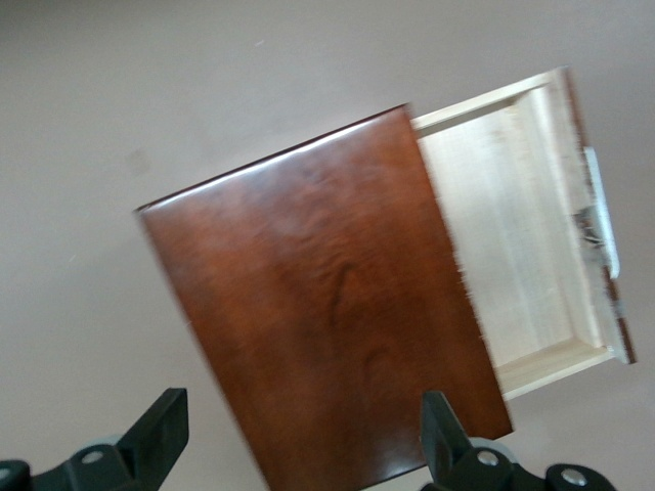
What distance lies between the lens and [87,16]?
0.506m

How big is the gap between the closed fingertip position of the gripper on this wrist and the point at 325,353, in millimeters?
216

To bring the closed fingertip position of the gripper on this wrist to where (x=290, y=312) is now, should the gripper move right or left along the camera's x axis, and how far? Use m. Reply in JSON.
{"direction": "left", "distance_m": 0.027}

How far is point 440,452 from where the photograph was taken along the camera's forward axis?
12.0 cm

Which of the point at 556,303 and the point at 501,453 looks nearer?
the point at 501,453

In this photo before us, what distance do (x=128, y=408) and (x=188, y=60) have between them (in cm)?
51.3

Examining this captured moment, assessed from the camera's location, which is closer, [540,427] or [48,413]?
[48,413]

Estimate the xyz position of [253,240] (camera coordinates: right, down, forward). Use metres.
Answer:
(-0.069, -0.008, 0.355)

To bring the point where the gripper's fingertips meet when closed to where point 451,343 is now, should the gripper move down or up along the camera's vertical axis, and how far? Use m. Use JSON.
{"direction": "down", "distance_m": 0.028}

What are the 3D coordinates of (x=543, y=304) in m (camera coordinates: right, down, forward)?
(0.261, 0.067, 0.482)

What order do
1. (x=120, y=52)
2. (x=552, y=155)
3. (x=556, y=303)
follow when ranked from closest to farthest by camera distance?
(x=552, y=155) < (x=556, y=303) < (x=120, y=52)

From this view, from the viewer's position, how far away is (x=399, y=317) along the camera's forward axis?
374 mm

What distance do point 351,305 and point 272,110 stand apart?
0.309m

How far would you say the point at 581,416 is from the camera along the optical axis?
643 mm

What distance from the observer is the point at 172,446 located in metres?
0.137

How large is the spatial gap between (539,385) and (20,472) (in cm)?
48.3

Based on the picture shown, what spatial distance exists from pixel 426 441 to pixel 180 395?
3.59 inches

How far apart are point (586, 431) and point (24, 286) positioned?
899 mm

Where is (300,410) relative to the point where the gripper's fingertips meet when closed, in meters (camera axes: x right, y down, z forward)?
(-0.019, 0.095, 0.222)

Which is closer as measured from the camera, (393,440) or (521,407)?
(393,440)

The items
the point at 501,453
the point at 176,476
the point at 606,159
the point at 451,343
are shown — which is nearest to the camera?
the point at 501,453

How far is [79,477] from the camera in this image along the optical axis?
9.9 centimetres

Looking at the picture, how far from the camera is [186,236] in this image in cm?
35.2

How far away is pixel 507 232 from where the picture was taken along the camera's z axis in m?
0.463

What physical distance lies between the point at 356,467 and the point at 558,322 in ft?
0.984

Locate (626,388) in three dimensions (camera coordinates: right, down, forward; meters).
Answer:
(0.481, 0.225, 0.638)

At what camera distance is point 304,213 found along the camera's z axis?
1.159 feet
